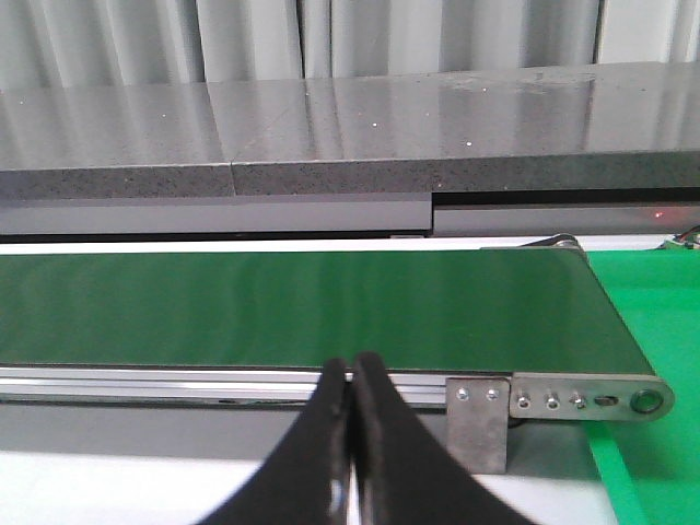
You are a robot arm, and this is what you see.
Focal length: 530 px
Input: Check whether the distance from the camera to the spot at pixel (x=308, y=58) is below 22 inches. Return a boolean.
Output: False
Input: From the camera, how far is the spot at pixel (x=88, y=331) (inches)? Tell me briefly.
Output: Estimated at 14.3 inches.
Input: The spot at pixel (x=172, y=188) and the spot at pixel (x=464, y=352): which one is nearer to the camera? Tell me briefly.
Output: It's the spot at pixel (x=464, y=352).
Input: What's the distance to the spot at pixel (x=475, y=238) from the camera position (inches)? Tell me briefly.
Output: It's roughly 24.1 inches from the lens.
